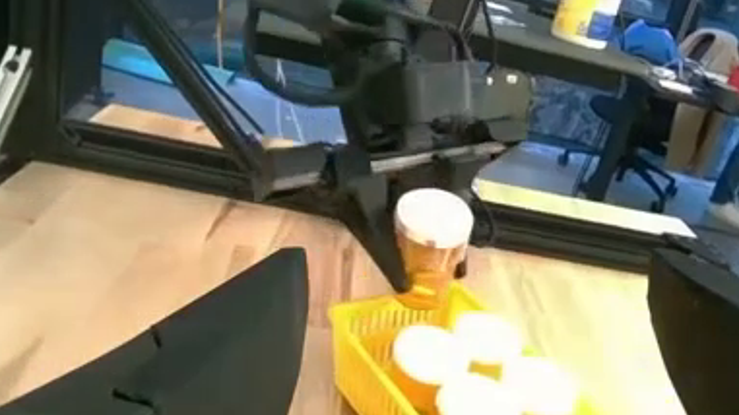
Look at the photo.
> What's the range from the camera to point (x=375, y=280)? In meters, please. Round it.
Estimated at 0.55 m.
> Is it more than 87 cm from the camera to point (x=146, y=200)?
No
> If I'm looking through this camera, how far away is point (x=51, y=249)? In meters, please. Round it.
About 0.51 m from the camera.
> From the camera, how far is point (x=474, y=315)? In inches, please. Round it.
16 in.
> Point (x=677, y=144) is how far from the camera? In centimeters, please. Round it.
I'd estimate 315 cm.
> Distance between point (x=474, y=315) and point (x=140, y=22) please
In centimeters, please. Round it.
Around 39 cm.
